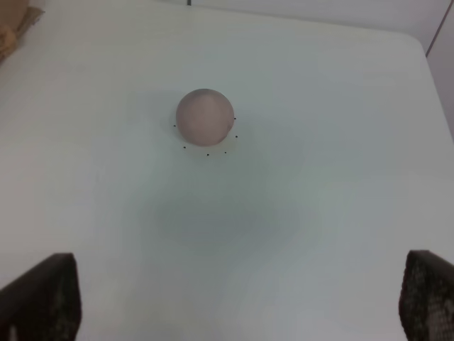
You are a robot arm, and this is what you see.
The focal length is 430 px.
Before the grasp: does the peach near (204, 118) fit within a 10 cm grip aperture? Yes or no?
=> Yes
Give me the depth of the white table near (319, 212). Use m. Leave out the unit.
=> 0.46
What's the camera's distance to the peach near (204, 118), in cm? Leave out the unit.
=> 46
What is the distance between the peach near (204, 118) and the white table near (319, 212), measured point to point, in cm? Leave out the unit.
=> 16
